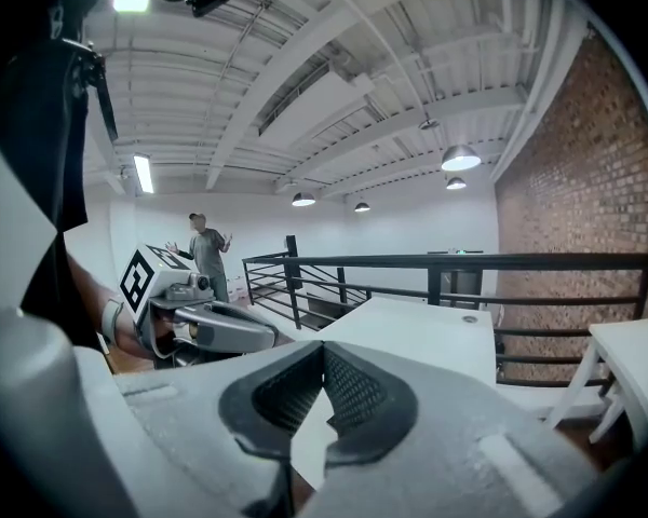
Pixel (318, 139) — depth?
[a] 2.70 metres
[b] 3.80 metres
[a]
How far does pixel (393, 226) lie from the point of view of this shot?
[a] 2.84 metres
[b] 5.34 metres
[b]
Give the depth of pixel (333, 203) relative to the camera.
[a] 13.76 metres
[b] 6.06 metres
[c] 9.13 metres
[b]
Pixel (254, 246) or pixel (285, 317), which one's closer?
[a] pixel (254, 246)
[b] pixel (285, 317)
[b]
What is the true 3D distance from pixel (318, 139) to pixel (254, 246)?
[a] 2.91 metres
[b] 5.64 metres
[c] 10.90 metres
[a]
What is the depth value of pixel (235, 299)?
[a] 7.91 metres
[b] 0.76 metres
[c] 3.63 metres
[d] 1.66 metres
[c]
